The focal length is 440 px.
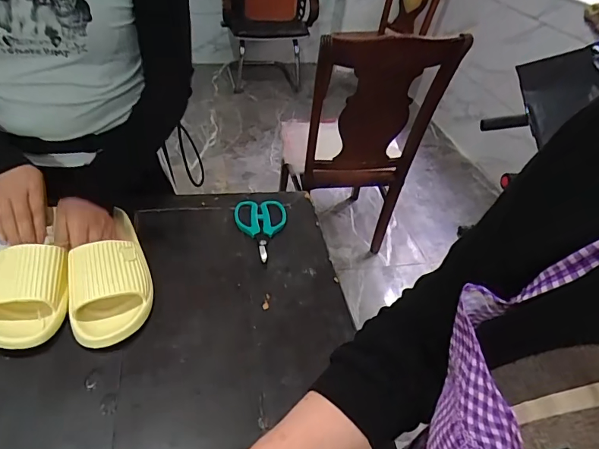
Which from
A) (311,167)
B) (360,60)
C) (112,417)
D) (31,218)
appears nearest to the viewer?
(112,417)

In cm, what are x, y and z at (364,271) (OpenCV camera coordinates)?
(28.4, 20.6, 196.6)

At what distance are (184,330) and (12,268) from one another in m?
0.22

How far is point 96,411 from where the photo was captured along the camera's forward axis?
0.44 m

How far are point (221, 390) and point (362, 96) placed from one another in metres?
1.12

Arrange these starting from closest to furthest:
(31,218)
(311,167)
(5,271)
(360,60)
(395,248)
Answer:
(5,271) → (31,218) → (360,60) → (311,167) → (395,248)

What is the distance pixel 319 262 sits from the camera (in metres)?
0.66

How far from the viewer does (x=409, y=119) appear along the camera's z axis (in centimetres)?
160.2

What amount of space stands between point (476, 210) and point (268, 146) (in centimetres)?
124.4

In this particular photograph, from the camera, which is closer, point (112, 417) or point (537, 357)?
point (537, 357)

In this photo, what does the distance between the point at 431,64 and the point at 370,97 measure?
21.8 cm

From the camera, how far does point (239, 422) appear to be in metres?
0.46

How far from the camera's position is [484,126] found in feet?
5.31

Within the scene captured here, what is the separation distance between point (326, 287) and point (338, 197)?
178.1 centimetres

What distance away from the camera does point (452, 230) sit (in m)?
2.35

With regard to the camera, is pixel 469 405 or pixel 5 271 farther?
pixel 5 271

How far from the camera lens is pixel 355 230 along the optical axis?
2226 mm

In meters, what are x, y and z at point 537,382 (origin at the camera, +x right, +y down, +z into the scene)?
(0.112, 0.075, 0.218)

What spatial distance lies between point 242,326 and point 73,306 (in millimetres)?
205

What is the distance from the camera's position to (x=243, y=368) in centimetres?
50.6

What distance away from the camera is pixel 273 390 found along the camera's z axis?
1.596 ft

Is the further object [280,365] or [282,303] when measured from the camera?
[282,303]

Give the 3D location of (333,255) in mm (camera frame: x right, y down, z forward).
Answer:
(156, 147, 2063)
